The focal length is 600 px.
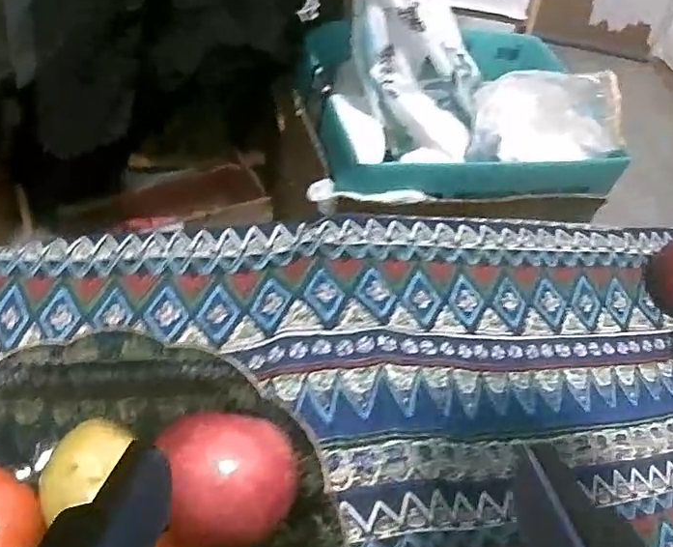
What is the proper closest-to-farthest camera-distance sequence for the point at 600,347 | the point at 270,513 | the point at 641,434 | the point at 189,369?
1. the point at 270,513
2. the point at 189,369
3. the point at 641,434
4. the point at 600,347

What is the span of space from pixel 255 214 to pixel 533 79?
0.383 m

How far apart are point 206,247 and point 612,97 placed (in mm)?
457

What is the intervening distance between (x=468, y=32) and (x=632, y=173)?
0.753m

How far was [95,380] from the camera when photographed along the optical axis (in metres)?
0.315

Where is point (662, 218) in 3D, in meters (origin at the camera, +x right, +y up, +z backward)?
(0.729, 0.127, -1.180)

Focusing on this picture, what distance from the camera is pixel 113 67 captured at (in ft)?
1.689

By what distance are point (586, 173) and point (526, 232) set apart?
0.714 feet

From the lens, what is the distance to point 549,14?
5.402 ft

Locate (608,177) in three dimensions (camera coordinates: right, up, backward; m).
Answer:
(0.317, 0.114, -0.634)

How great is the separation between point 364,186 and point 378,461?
29.9cm

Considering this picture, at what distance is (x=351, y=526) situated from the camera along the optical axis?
0.290 metres

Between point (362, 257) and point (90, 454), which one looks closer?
point (90, 454)

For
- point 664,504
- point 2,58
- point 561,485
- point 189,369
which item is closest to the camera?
point 561,485

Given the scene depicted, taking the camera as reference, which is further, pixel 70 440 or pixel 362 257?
pixel 362 257

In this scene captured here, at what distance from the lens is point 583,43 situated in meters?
1.714

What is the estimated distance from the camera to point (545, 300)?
0.436 m

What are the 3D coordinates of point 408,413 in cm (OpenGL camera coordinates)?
(4.3, -8.2, -34.1)

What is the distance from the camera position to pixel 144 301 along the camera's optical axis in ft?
1.240

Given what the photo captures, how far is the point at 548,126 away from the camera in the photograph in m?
0.633

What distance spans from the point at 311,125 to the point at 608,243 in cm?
32.6

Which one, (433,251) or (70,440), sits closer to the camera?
(70,440)

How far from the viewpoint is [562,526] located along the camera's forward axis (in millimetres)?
87
